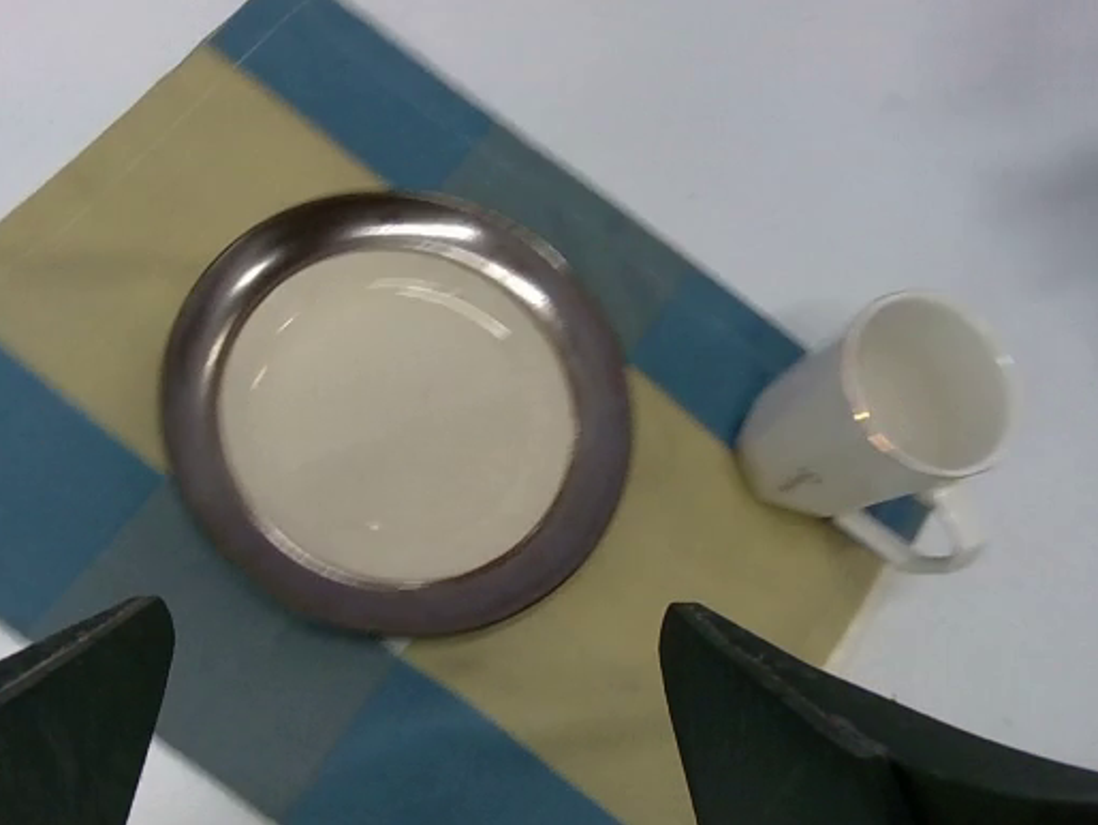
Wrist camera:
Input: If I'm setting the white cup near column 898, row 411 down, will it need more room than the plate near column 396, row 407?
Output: No
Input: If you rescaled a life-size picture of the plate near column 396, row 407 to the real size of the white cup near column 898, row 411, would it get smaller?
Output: Yes
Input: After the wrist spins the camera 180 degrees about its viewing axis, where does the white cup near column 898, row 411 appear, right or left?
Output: Left
